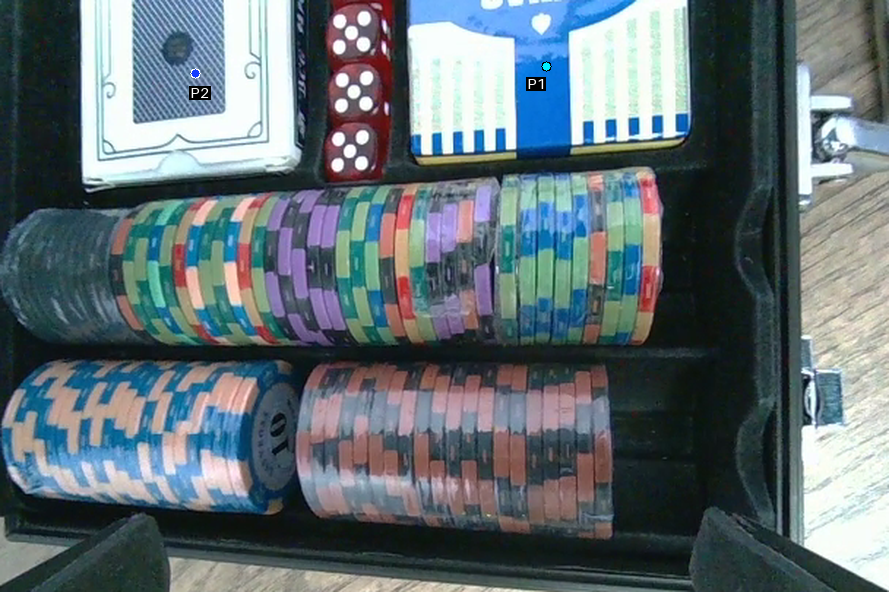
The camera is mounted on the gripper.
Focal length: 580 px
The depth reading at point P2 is 6.1 inches.
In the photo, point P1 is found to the right of the gripper.
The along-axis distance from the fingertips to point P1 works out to 3.1 inches.
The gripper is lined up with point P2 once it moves 2.5 inches left and 2.9 inches up.
